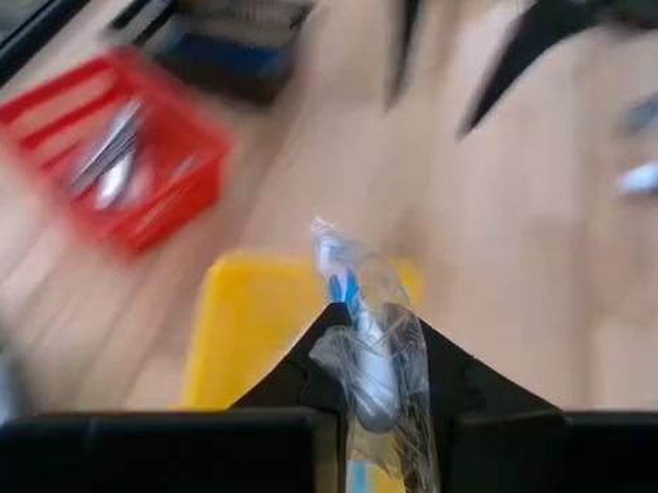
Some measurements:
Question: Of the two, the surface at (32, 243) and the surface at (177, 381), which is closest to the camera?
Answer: The surface at (177, 381)

